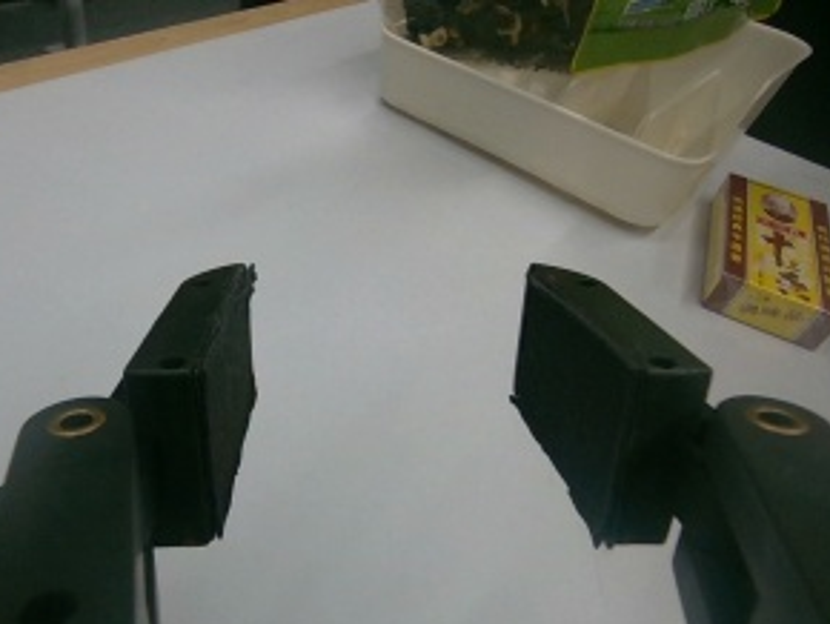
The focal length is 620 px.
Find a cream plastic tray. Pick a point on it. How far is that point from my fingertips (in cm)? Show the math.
Where the fingertips would meet: pixel (373, 317), depth ≈ 10.8 cm
Cream plastic tray: pixel (659, 118), depth ≈ 38.0 cm
Ahead = object depth − fingertip depth = 38.0 − 10.8 = 27.2 cm
Right of the fingertips ≈ 18.8 cm
Down from the fingertips ≈ -13.4 cm
Distance = √(ahead² + right² + down²) = √(27.2² + 18.8² + (-13.4)²) = 35.7 cm
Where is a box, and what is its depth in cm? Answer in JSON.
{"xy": [768, 270], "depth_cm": 32.2}
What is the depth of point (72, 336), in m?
0.251
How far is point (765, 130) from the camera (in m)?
0.526
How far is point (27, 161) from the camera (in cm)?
33.0
